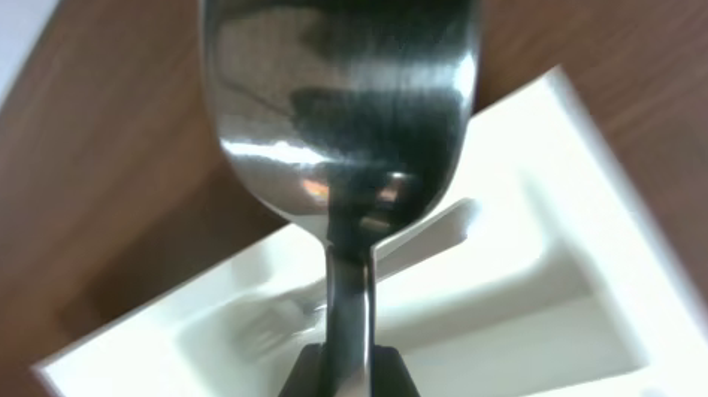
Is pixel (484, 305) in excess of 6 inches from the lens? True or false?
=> true
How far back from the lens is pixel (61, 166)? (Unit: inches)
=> Roughly 14.4 inches.
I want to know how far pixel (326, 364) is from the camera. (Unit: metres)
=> Roughly 0.084 metres.
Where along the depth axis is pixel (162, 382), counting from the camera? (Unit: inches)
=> Approximately 13.2 inches.
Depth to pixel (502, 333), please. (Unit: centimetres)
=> I'd say 25.2 centimetres.
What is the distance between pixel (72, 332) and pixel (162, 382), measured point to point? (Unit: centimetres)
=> 17.3 centimetres
